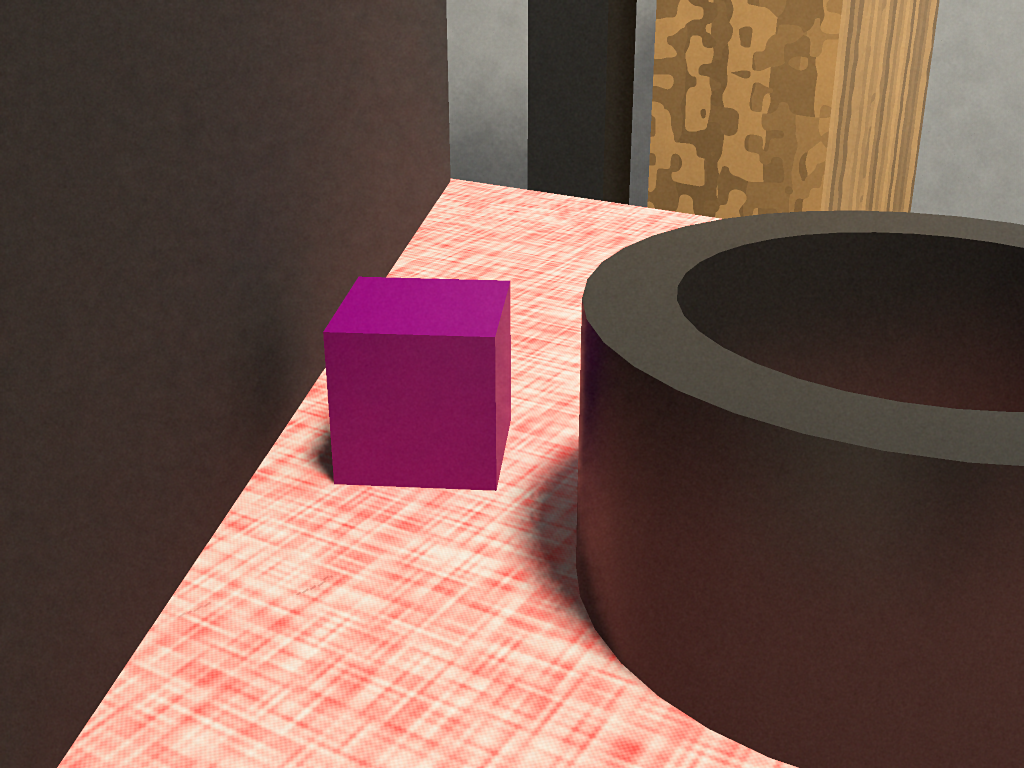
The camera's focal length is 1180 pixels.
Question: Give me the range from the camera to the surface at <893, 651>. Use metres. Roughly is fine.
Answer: Around 0.14 m.

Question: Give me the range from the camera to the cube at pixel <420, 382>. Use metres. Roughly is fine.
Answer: Around 0.22 m.

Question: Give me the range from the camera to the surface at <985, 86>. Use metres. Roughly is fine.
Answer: Around 3.02 m.

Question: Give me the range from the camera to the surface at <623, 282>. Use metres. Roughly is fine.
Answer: Around 0.19 m.

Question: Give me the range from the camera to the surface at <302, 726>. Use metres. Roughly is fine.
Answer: Around 0.16 m.

